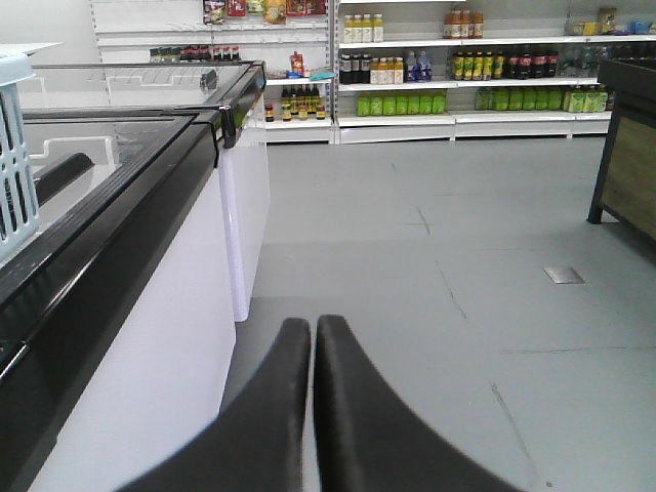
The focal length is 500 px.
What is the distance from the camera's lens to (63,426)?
1.190 feet

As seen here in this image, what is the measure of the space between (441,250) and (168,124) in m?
1.578

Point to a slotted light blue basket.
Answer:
[13, 155]

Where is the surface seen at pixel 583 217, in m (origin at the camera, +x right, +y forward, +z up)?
(1.308, 2.487, 0.028)

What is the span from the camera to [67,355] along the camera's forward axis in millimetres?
348

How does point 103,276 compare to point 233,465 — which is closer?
point 233,465

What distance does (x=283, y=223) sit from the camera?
2.503 metres

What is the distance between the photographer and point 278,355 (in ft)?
0.311

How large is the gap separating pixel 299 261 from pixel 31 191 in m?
1.710

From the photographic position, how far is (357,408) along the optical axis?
7.8 centimetres

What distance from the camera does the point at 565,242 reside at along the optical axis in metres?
2.252

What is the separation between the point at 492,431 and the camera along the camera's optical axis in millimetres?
1293

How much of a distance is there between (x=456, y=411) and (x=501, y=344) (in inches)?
13.75

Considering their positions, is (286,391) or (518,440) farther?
(518,440)

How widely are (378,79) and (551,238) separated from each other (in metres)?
1.953

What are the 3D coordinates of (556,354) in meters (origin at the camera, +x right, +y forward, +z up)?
(0.737, 1.563, -0.401)

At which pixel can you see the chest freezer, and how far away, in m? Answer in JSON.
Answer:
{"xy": [114, 236], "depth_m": 0.444}

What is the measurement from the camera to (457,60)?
3.781 metres

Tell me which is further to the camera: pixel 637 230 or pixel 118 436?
pixel 637 230
